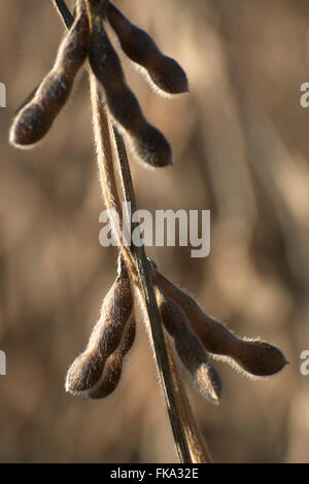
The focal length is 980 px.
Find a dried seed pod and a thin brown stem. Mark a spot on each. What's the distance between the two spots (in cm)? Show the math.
Dried seed pod: at (125, 100), depth ~ 25.8 cm
Thin brown stem: at (155, 316), depth ~ 29.3 cm
Difference in the image plane ~ 6.0 cm
Depth difference = 29.3 - 25.8 = 3.5 cm
Distance = sqrt(difference in the image plane**2 + depth difference**2) = sqrt(6.0**2 + 3.5**2) = 6.9 cm
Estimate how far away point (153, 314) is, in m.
0.29
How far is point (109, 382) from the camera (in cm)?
31.6
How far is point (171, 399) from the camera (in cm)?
29.8
